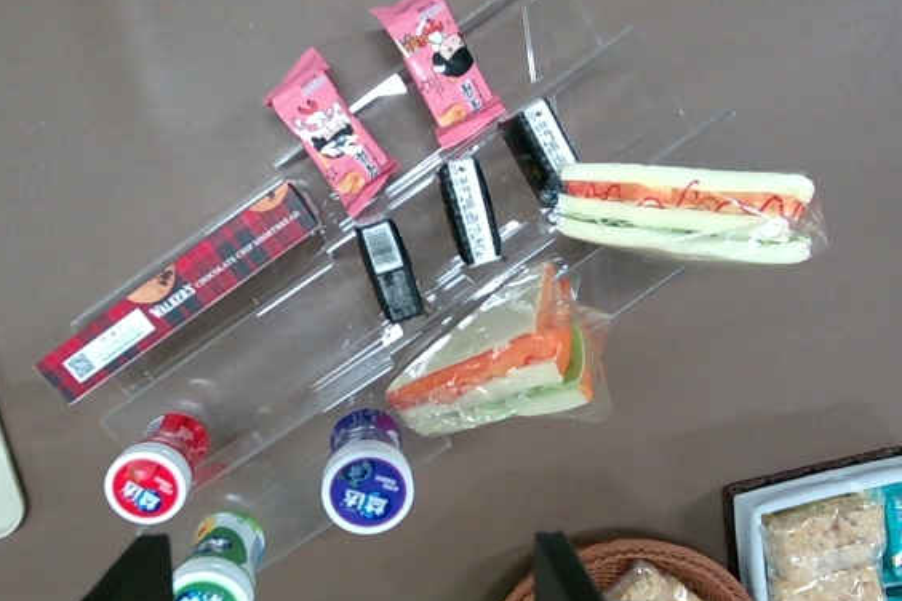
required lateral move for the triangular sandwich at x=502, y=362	right
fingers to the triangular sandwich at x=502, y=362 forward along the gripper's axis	8in
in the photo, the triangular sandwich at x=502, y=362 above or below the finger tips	above
